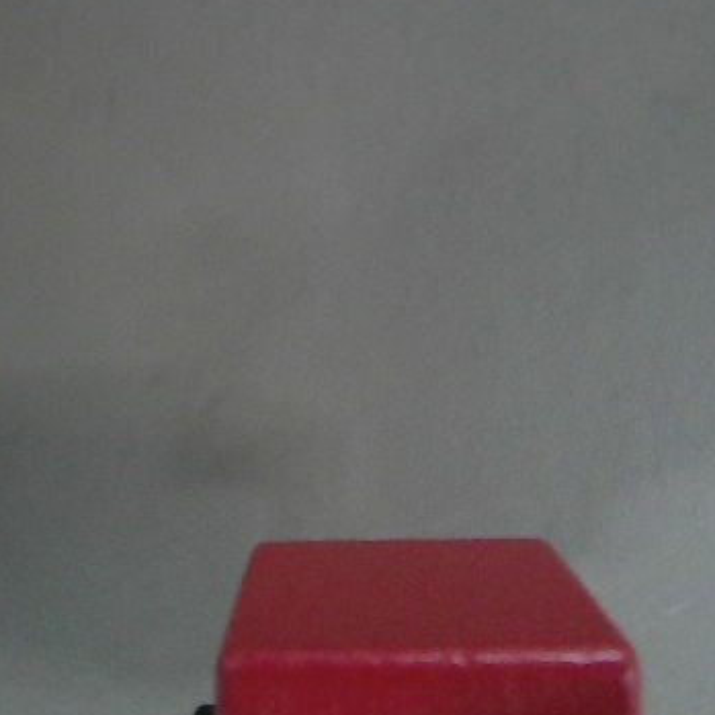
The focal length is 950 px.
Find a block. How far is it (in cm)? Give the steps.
Location: (466, 632)
Endpoints: (228, 634), (619, 634)
Apparent size = 619 − 228 = 391 px
Physical size ≈ 4.7 cm
Depth = focal length × physical size / apparent size = 950 × 4.7 / 391 = 11.4 cm
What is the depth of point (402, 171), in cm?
21.2
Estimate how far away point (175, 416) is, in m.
0.205
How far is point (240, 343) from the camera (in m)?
0.207
